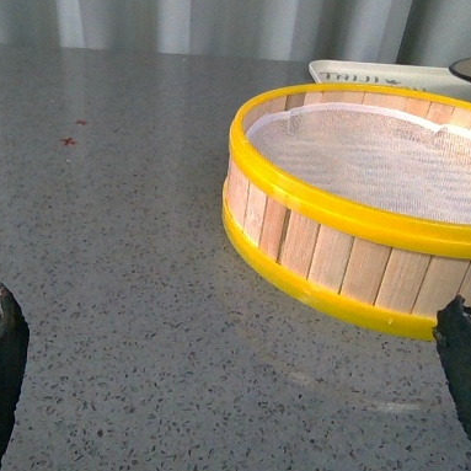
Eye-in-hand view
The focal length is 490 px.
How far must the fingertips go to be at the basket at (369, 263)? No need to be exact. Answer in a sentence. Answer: The gap from the gripper tips to the basket is around 16 cm.
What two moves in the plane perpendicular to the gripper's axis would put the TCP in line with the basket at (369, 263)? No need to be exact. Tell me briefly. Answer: You'd move 8 cm to the right and 7 cm down.
